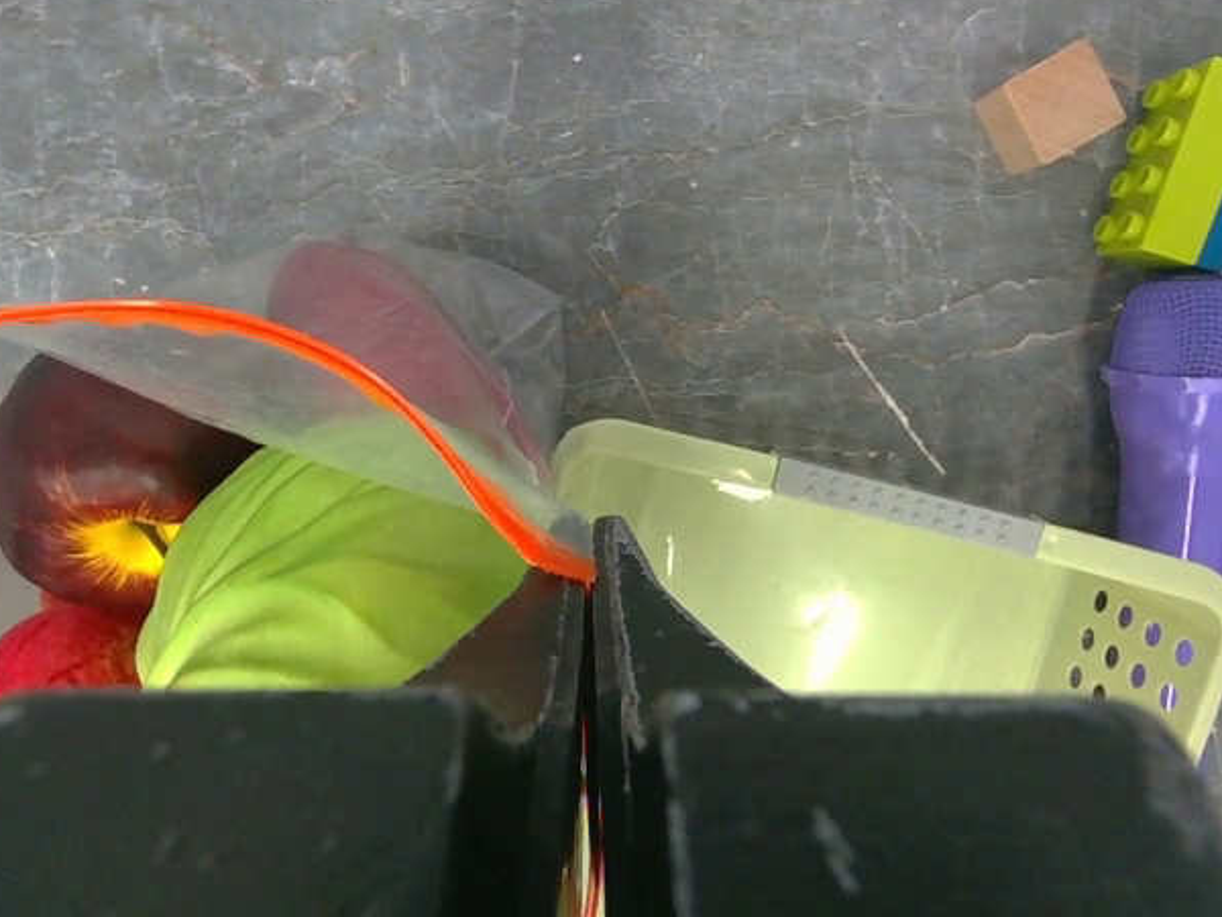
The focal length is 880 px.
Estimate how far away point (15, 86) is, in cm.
33.8
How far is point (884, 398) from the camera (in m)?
0.333
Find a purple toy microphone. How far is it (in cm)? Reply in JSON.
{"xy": [1184, 398], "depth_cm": 28.5}
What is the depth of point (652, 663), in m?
0.084
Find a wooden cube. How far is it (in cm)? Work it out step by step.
Pixel: (1049, 104)
Endpoints: (1027, 69), (1074, 153)
Span in pixels = √((1074 - 1027)² + (153 - 69)²) = 96 px
Physical span ≈ 3.1 cm
Distance from the camera = focal length · physical span / span in pixels = 880 · 3.1 / 96 = 28.4 cm
